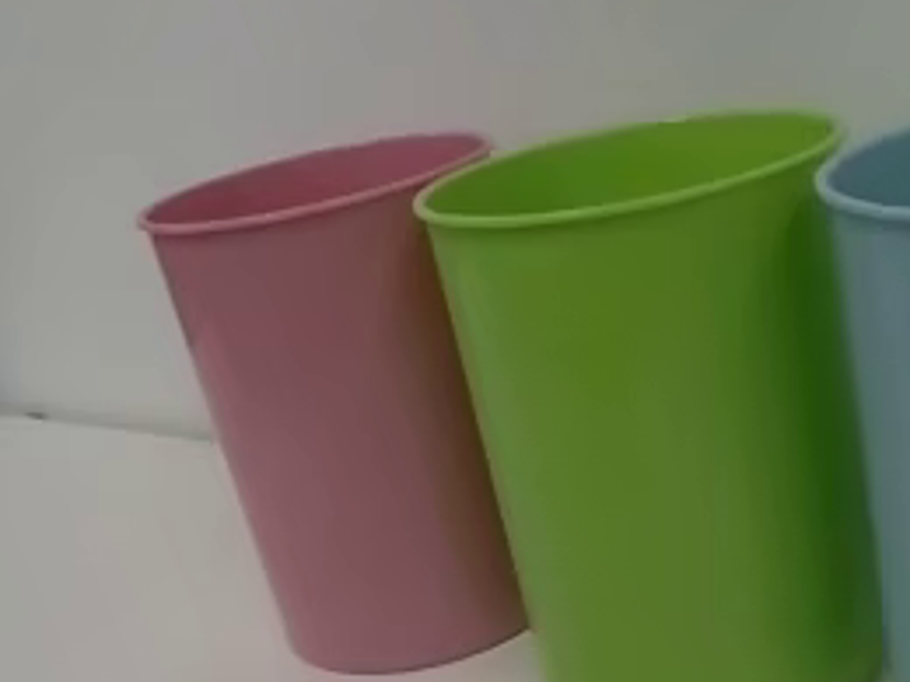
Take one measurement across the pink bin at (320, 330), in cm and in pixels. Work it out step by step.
Real span ~ 26.4 cm
Opposite edges: (307, 157), (434, 662)
Apparent span = sqrt((434 - 307)**2 + (662 - 157)**2) = 521 px
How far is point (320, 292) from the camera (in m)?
0.58
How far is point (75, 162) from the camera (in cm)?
98.7
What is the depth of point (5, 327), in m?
1.16
